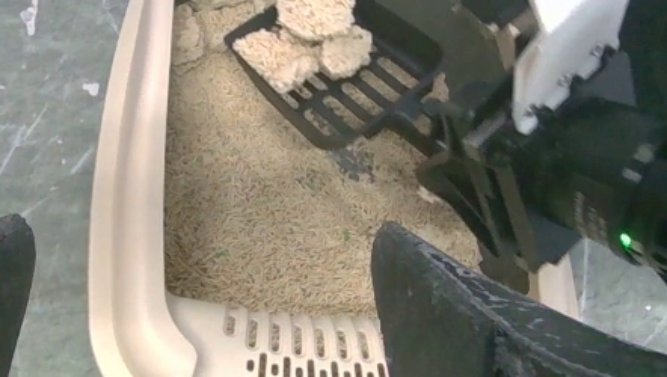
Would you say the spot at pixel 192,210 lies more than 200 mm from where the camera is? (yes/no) Yes
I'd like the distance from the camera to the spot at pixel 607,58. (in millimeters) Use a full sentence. The spot at pixel 607,58 is at a depth of 277 mm.
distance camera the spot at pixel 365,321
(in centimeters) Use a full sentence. Measured from the camera, the spot at pixel 365,321 is 37.4 cm away.
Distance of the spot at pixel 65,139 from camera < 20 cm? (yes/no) No
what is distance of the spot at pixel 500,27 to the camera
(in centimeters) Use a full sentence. The spot at pixel 500,27 sits 24.8 cm from the camera.
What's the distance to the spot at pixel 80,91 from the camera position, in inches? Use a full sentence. The spot at pixel 80,91 sits 17.6 in from the camera.
